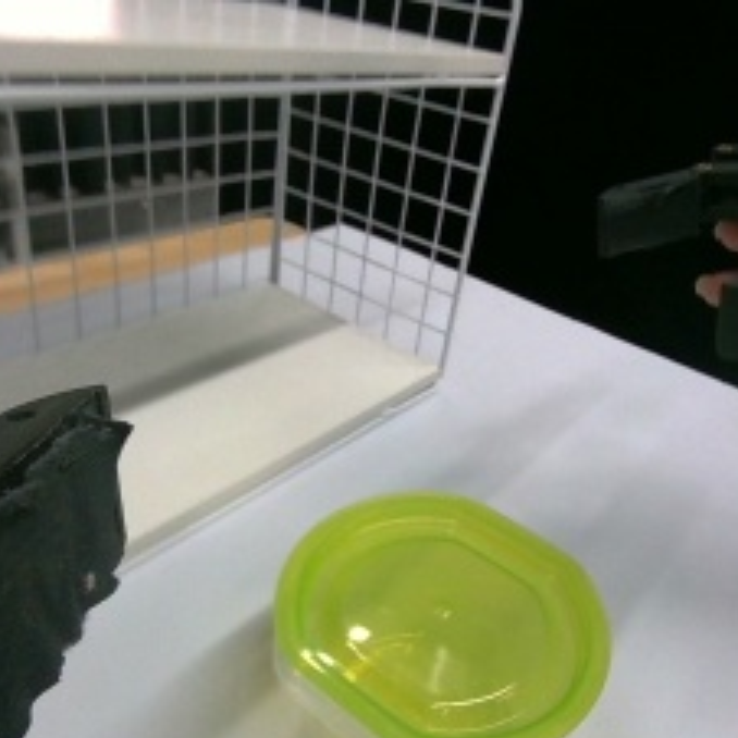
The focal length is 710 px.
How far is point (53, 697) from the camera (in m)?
0.244
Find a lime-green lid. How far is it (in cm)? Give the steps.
Pixel: (439, 618)
Opposite edges: (324, 523), (569, 728)
Size in pixels = sqrt((569 - 324)^2 + (728 - 523)^2) = 319 px
Physical size: about 10.1 cm
Distance = focal length * physical size / size in pixels = 710 * 10.1 / 319 = 22.5 cm
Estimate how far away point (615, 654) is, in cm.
30.0
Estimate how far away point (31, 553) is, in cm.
7.1
